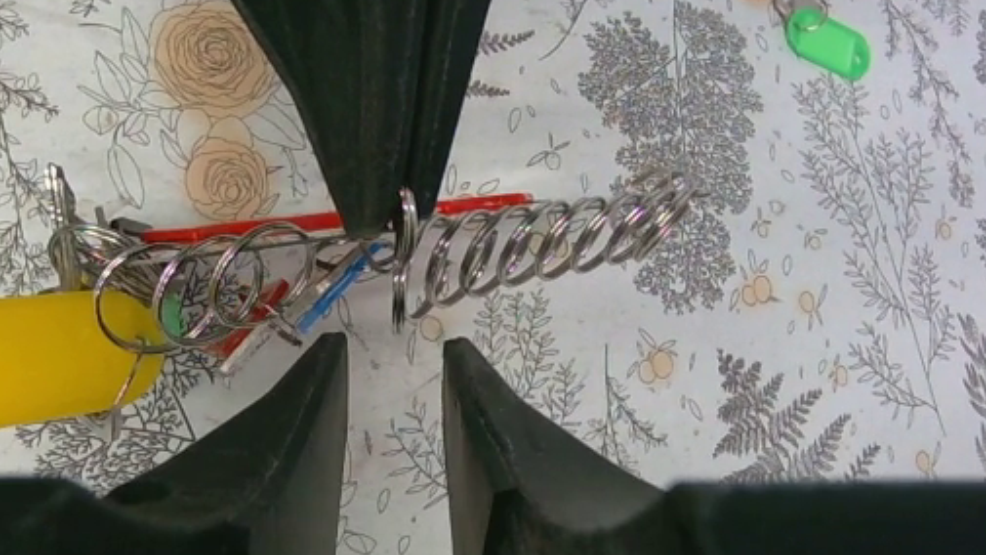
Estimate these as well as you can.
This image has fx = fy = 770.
Query: my fingertips and the green key at 830,45, less than 500 mm apart? Write 1 for yes and 0 for no.
Result: 1
